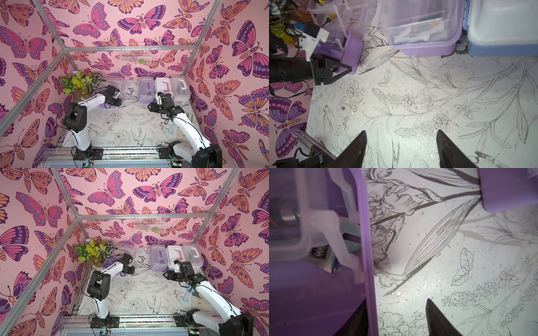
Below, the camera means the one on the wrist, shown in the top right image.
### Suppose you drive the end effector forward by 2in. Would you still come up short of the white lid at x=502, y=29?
yep

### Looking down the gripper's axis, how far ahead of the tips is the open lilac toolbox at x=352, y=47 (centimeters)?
That'd be 30.9cm.

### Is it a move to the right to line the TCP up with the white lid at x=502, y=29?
yep

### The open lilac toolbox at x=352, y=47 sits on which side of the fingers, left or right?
Left for the open lilac toolbox at x=352, y=47.

